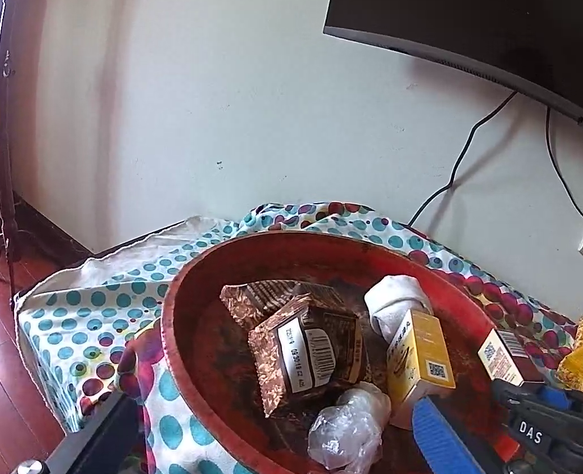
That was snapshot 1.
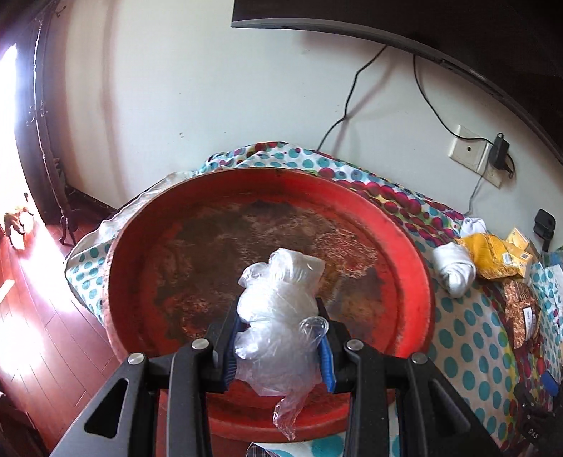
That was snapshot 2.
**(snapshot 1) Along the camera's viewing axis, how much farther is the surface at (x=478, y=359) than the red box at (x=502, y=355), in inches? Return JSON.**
{"value_in": 3.3}

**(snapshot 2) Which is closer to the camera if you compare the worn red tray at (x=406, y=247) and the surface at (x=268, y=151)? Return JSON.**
{"value": "worn red tray at (x=406, y=247)"}

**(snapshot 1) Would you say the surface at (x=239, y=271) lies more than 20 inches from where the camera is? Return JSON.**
{"value": false}

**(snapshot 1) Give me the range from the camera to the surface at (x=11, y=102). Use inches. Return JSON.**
{"value_in": 56.5}

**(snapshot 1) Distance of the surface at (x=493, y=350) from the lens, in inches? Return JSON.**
{"value_in": 9.6}

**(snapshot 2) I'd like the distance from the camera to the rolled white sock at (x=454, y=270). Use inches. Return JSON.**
{"value_in": 7.7}

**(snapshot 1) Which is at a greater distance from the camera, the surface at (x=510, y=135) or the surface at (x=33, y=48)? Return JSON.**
{"value": "surface at (x=33, y=48)"}

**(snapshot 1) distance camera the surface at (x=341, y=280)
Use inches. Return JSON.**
{"value_in": 15.7}

